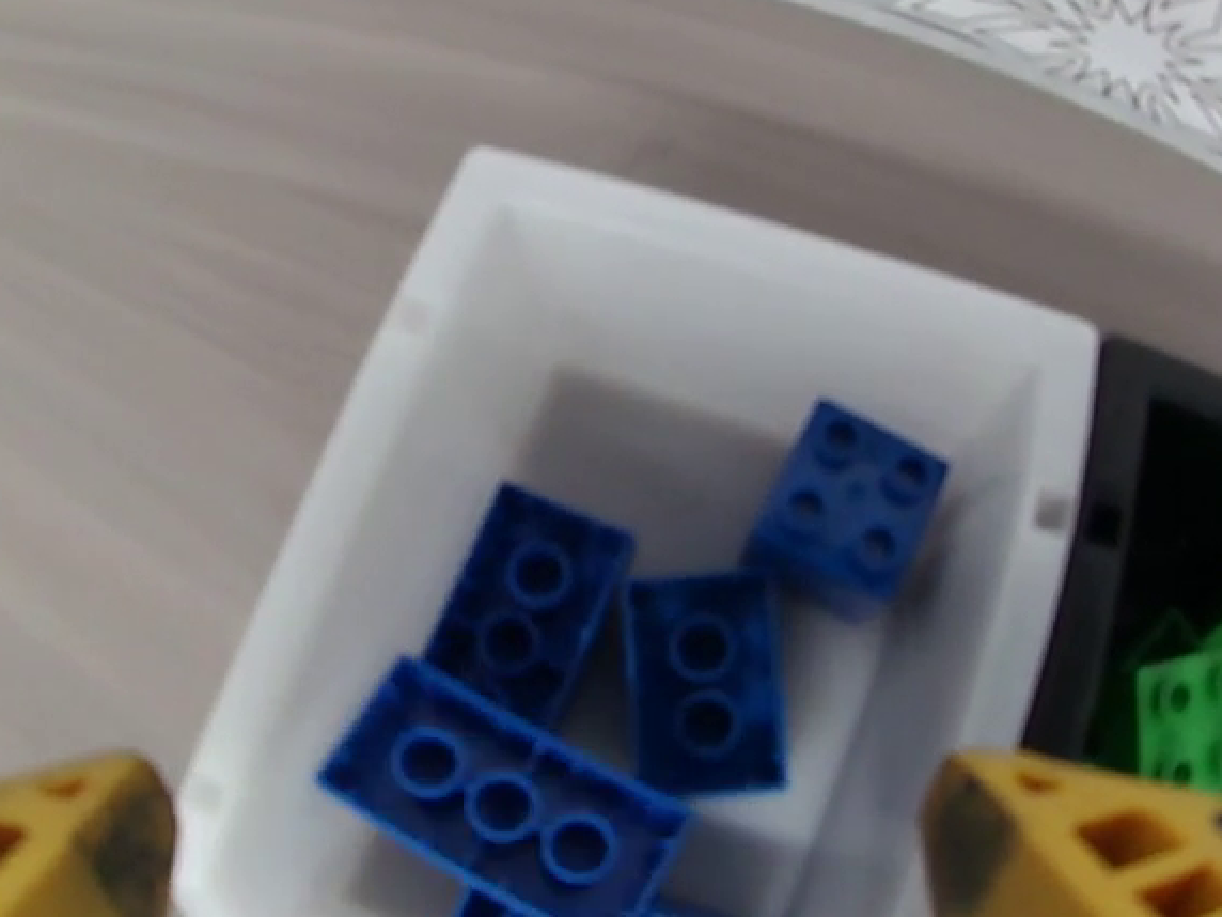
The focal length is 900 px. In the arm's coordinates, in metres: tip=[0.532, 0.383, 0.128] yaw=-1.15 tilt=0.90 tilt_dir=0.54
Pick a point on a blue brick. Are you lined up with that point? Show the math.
Blue brick: at (479, 791)
Going straight down, the gripper lands at: (622, 791)
Offset right in the image ~ -0.025 m
Offset up in the image ~ 0.000 m
Image right, in the arm's axes = (cos(yaw), sin(yaw)) = (cos(-1.15), sin(-1.15)) = (0.408, -0.913)
Image up, in the arm's axes = (-sin(yaw), cos(yaw)) = (0.913, 0.408)
Move = offset right * image right + offset up * image up = -0.025 * (0.408, -0.913) + 0.000 * (0.913, 0.408) = (-0.010, 0.023) m
Goal = tip + move = (0.532, 0.383) + (-0.010, 0.023) = (0.522, 0.406) m
Length of the move = sqrt((-0.010)**2 + 0.023**2) = 0.025 m
Lined up (within 0.02 m)? 0.025 >= 0.02, so no
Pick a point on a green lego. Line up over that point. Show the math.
Green lego: at (1193, 702)
Going straight down, the gripper lands at: (622, 791)
Offset right in the image ~ 0.117 m
Offset up in the image ~ 0.001 m
Image right, in the arm's axes = (cos(yaw), sin(yaw)) = (cos(-1.15), sin(-1.15)) = (0.408, -0.913)
Image up, in the arm's axes = (-sin(yaw), cos(yaw)) = (0.913, 0.408)
Move = offset right * image right + offset up * image up = 0.117 * (0.408, -0.913) + 0.001 * (0.913, 0.408) = (0.049, -0.106) m
Goal = tip + move = (0.532, 0.383) + (0.049, -0.106) = (0.581, 0.277) m
Length of the move = sqrt(0.049**2 + (-0.106)**2) = 0.117 m
Lined up before the move (within 0.02 m)? 0.117 >= 0.02, so no
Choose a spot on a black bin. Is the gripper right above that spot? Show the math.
Black bin: at (1180, 524)
Going straight down, the gripper lands at: (622, 791)
Offset right in the image ~ 0.127 m
Offset up in the image ~ 0.041 m
Image right, in the arm's axes = (cos(yaw), sin(yaw)) = (cos(-1.15), sin(-1.15)) = (0.408, -0.913)
Image up, in the arm's axes = (-sin(yaw), cos(yaw)) = (0.913, 0.408)
Move = offset right * image right + offset up * image up = 0.127 * (0.408, -0.913) + 0.041 * (0.913, 0.408) = (0.089, -0.099) m
Goal = tip + move = (0.532, 0.383) + (0.089, -0.099) = (0.621, 0.284) m
Length of the move = sqrt(0.089**2 + (-0.099)**2) = 0.133 m
Lined up (within 0.02 m)? 0.133 >= 0.02, so no
